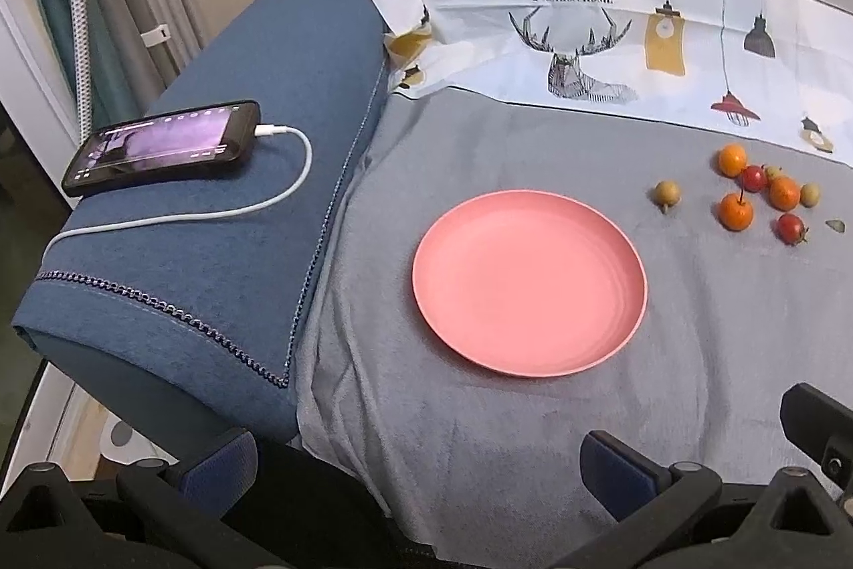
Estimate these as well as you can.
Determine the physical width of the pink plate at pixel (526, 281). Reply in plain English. The width of the pink plate at pixel (526, 281) is 0.200 m.
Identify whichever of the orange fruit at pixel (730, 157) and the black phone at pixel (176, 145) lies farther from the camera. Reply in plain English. Looking at the orange fruit at pixel (730, 157) and the black phone at pixel (176, 145), the one further back is the orange fruit.
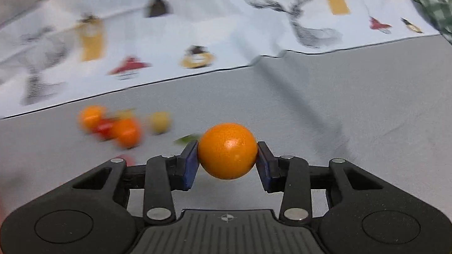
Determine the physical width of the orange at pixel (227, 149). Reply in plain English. The width of the orange at pixel (227, 149) is 0.033 m.
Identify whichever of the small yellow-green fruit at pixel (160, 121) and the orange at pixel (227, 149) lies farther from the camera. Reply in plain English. Looking at the small yellow-green fruit at pixel (160, 121) and the orange at pixel (227, 149), the one further back is the small yellow-green fruit.
